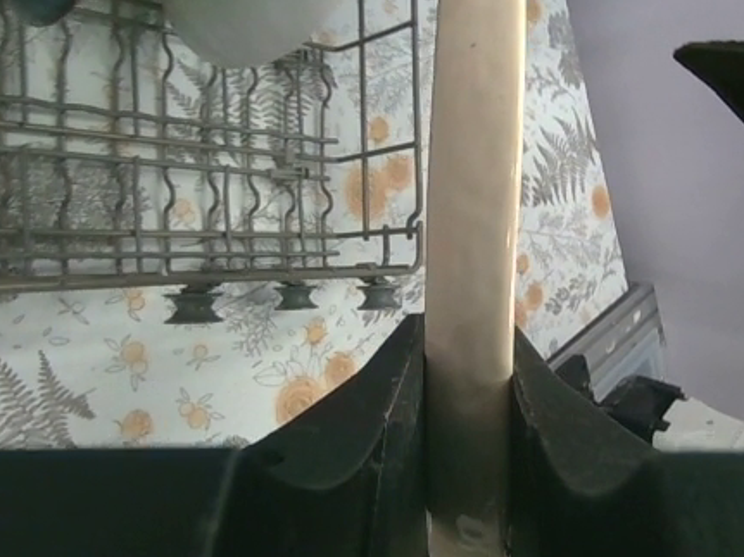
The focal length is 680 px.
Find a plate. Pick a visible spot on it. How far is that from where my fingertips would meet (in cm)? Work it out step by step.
Where the fingertips would meet: at (461, 329), depth ≈ 14.9 cm
Plate: at (475, 121), depth ≈ 11.1 cm
Forward = object depth - fingertip depth = 11.1 - 14.9 = -3.8 cm
Right of the fingertips ≈ 0.3 cm
Down from the fingertips ≈ -3.9 cm
Straight-line distance = √(forward² + right² + down²) = √((-3.8)² + 0.3² + (-3.9)²) = 5.5 cm
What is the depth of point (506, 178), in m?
0.111
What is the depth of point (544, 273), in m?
0.728
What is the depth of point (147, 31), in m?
0.415
